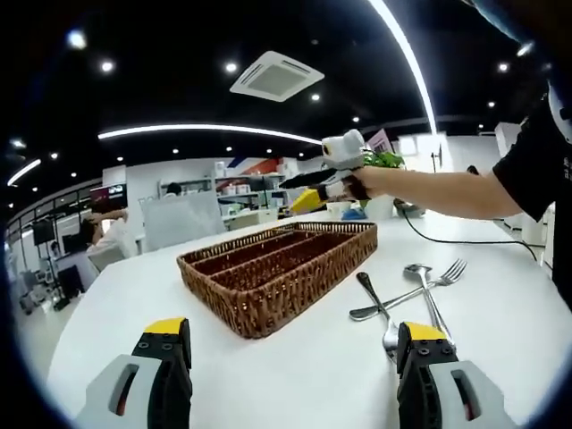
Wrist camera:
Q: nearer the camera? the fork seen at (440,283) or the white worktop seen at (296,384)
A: The white worktop.
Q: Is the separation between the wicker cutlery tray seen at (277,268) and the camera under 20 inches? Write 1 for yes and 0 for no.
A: 1
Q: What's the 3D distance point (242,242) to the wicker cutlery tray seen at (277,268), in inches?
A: 6.8 inches.
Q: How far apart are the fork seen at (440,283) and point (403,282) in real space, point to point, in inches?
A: 2.1 inches.
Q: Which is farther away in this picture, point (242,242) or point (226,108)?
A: Point (226,108).
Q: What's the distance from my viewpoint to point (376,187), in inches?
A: 13.1 inches.
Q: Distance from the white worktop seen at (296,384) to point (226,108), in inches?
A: 138.5 inches.
